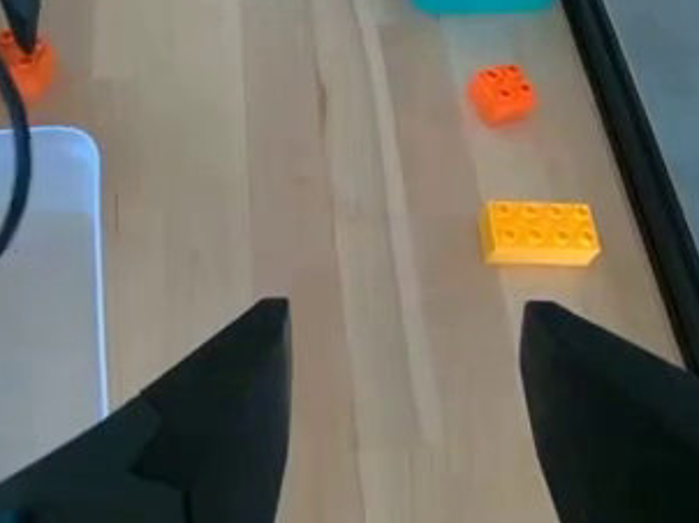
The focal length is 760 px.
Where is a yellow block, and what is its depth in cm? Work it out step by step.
Location: (538, 232)
Opposite edges: (480, 233), (596, 233)
Span in the image = 596 - 480 = 116 px
Actual span ≈ 7.0 cm
Distance from the camera = focal length × actual span / span in the image = 760 × 7.0 / 116 = 45.9 cm
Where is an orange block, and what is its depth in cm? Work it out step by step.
Location: (501, 93)
Opposite edges: (488, 67), (514, 119)
Span in the image = √((514 - 488)² + (119 - 67)²) = 58 px
Actual span ≈ 3.9 cm
Distance from the camera = focal length × actual span / span in the image = 760 × 3.9 / 58 = 51.1 cm
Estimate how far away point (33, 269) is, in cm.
39.8
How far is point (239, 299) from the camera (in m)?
0.41
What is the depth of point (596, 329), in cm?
9.5
